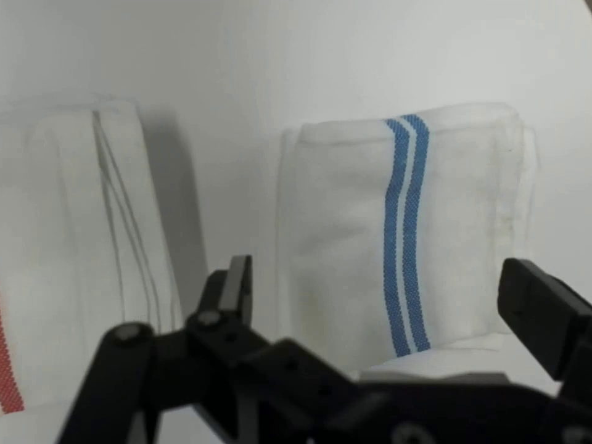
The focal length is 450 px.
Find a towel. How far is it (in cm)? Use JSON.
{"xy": [404, 189], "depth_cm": 25.6}
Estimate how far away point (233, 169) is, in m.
0.268
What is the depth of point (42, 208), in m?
0.205
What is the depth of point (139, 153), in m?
0.212
